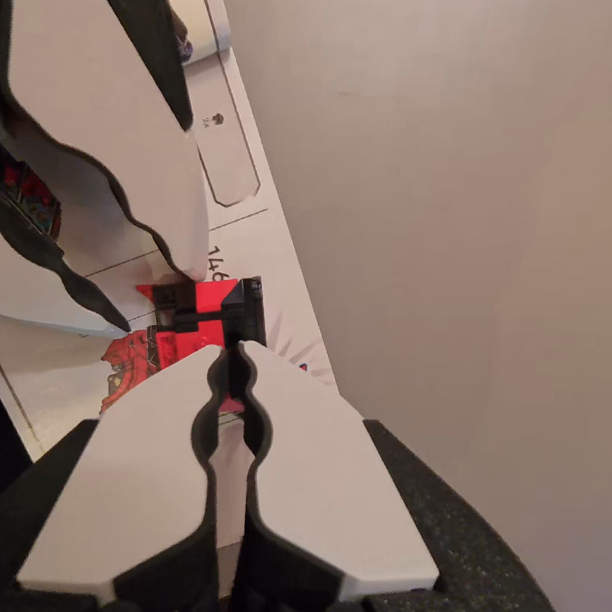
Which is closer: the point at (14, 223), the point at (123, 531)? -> The point at (123, 531).
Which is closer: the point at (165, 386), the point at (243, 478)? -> The point at (165, 386).
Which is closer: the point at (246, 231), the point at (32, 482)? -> The point at (32, 482).
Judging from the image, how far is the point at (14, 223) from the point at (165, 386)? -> 63 millimetres.
